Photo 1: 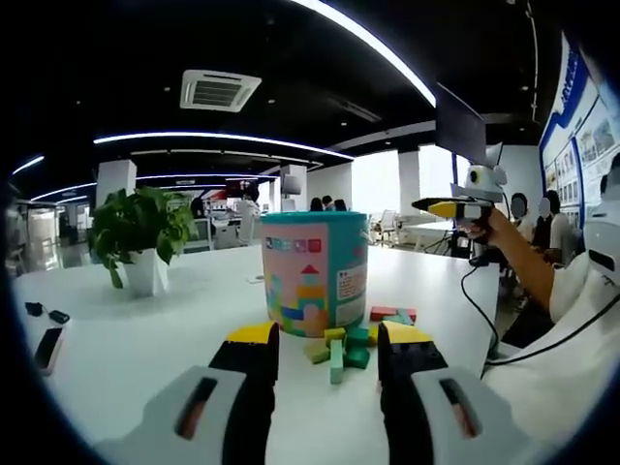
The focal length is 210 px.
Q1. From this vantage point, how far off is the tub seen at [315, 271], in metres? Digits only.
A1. 0.30

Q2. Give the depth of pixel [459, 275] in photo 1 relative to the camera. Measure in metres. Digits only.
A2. 0.57

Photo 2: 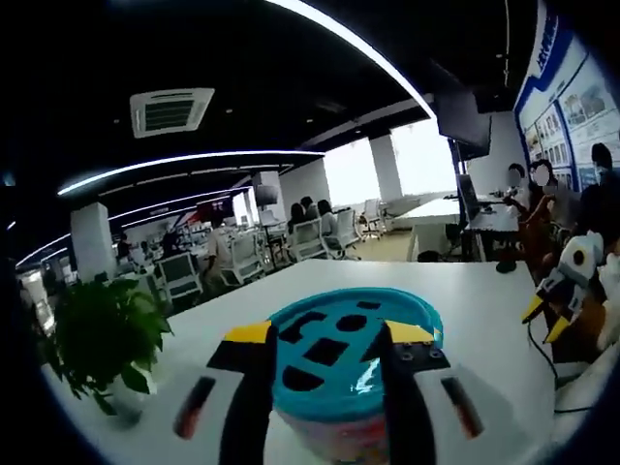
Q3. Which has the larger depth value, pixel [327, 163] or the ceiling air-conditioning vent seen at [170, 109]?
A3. pixel [327, 163]

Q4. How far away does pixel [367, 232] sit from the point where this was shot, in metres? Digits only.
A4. 4.58

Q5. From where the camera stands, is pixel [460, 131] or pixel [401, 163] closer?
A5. pixel [460, 131]

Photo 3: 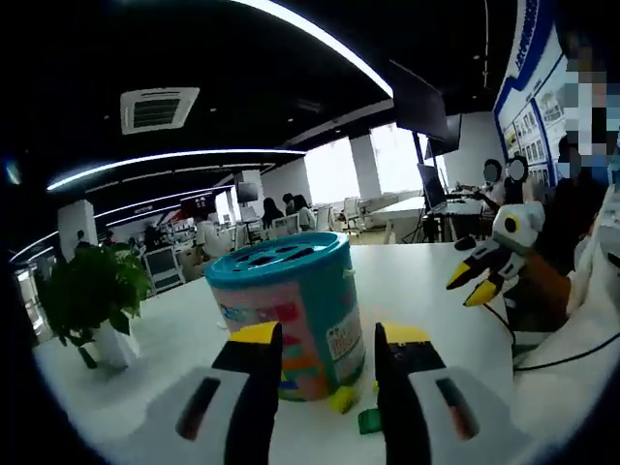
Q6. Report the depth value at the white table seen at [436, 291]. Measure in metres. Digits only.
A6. 0.43

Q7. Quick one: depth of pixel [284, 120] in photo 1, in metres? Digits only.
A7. 3.71

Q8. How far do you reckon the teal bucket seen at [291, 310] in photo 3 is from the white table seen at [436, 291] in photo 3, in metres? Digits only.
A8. 0.39

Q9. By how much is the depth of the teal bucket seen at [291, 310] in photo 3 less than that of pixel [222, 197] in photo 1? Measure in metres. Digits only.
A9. 5.78

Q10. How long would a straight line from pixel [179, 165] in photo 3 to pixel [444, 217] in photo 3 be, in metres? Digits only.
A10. 5.66

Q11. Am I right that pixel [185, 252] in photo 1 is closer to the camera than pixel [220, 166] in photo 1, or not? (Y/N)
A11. Y

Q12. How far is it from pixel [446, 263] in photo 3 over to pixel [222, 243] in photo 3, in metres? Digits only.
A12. 2.58

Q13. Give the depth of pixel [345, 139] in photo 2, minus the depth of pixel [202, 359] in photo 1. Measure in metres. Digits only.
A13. 4.85

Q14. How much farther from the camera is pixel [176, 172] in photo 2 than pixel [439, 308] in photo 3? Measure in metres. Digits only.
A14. 3.71

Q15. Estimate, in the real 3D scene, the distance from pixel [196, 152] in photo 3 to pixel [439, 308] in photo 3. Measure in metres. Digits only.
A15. 4.49

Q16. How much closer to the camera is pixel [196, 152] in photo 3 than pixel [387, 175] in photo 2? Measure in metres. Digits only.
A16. 1.41

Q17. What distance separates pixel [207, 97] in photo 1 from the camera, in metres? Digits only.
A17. 1.87

